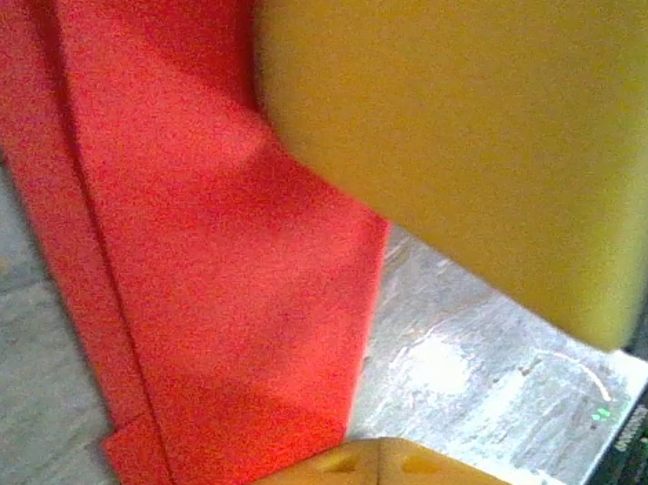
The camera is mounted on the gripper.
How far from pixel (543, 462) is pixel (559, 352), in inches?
2.3in
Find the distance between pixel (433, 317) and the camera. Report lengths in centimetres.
10.0cm
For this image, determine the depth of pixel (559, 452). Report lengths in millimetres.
211mm
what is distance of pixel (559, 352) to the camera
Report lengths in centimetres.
16.7cm
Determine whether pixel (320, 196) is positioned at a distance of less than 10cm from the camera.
yes
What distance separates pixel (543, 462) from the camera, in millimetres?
198mm
